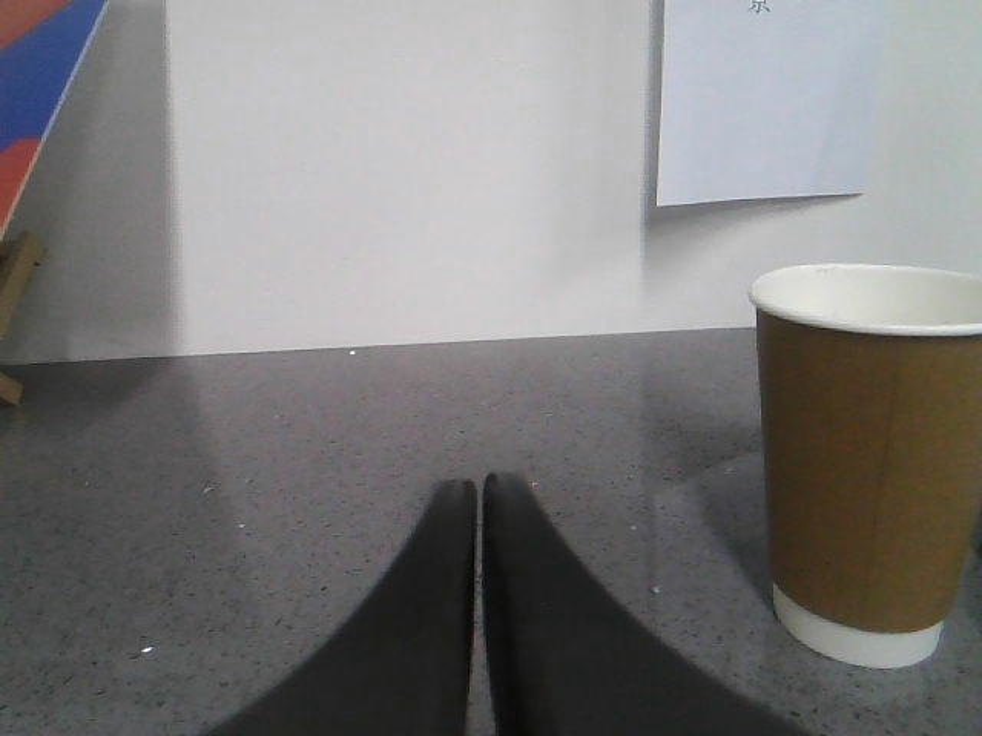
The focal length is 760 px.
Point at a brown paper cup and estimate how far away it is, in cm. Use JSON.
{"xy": [873, 460], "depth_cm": 24.2}
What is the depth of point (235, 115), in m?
0.60
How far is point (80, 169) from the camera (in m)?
0.61
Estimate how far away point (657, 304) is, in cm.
65.9
